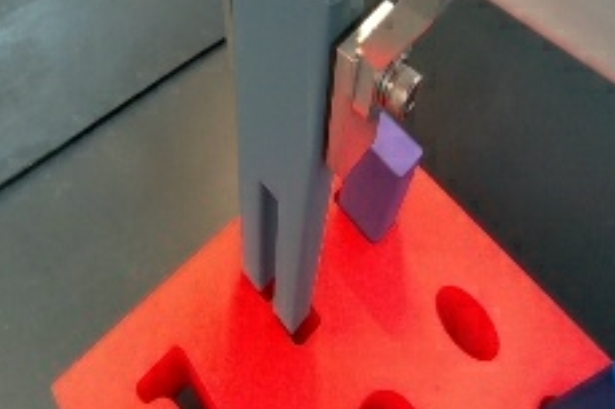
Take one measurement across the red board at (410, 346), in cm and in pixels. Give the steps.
True size: about 26.8 cm
Edge pixels: (97, 346), (594, 346)
Size in pixels = 594 - 97 = 497 px
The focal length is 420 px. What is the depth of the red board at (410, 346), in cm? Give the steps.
Depth = focal length * true size / size in pixels = 420 * 26.8 / 497 = 22.6 cm
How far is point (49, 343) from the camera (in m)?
0.258
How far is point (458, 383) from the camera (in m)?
0.215
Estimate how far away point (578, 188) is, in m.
0.260
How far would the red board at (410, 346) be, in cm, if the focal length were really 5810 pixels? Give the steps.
Depth = focal length * true size / size in pixels = 5810 * 26.8 / 497 = 313.3 cm
